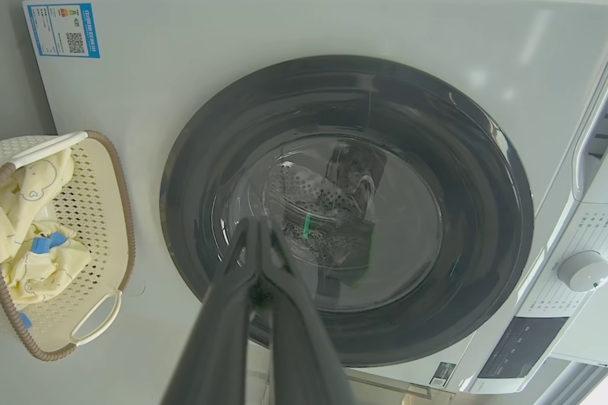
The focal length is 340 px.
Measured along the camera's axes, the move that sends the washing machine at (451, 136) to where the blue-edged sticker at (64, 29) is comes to 46.1 centimetres to the left, 15.1 centimetres up and 8.0 centimetres forward.
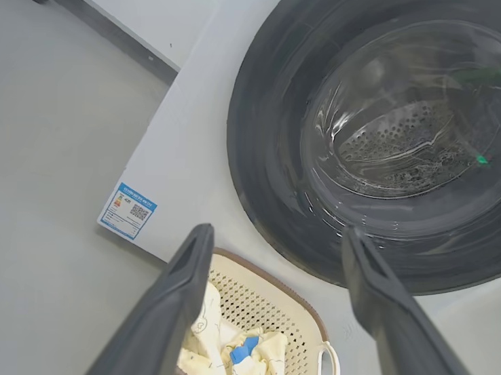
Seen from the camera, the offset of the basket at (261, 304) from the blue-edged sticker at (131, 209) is 20.7 centimetres to the right, 17.6 centimetres down and 6.2 centimetres forward.
